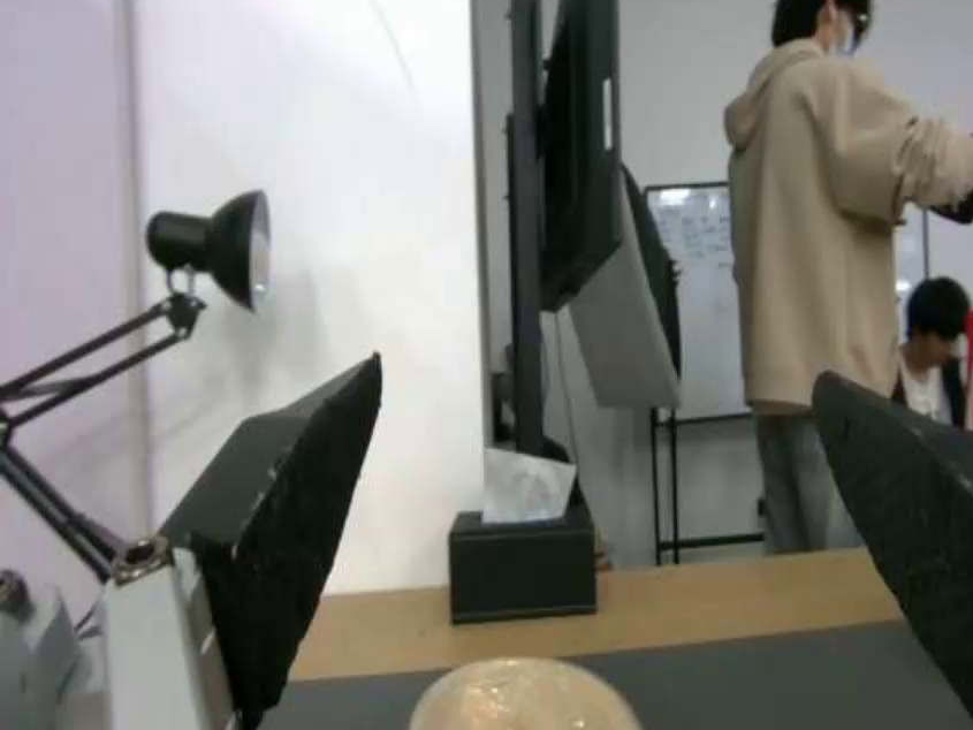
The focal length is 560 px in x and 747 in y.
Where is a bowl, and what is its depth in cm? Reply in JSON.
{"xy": [527, 705], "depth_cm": 44.7}
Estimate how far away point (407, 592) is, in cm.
87.2
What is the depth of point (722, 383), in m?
2.964
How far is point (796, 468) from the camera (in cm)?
140.6
